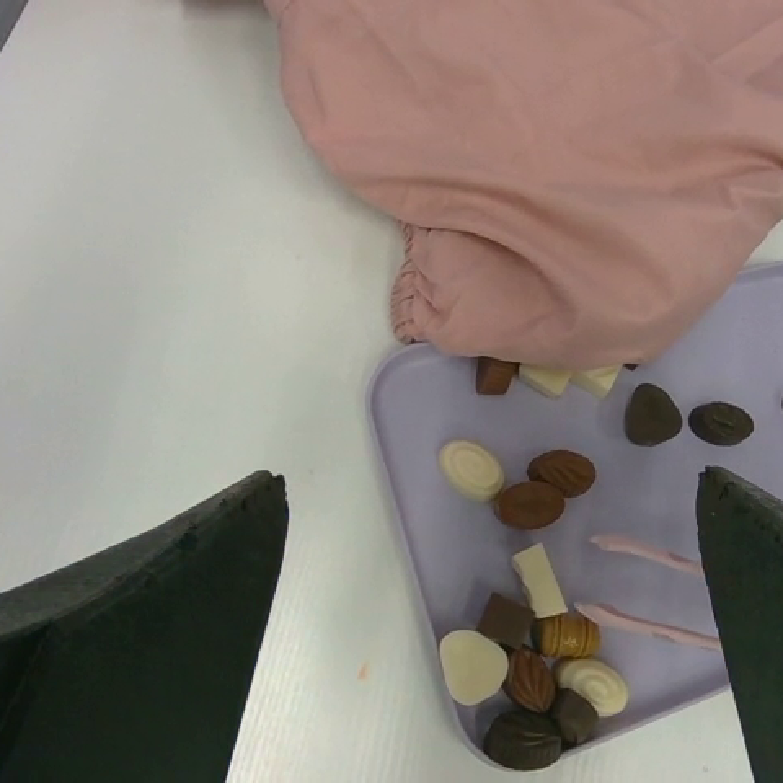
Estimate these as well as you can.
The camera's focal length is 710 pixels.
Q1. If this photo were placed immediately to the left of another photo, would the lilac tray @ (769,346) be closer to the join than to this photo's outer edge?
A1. yes

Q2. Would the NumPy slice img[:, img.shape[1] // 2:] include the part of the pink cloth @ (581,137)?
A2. yes

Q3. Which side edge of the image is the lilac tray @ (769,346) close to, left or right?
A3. right

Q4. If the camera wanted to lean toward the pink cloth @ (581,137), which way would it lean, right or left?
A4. right

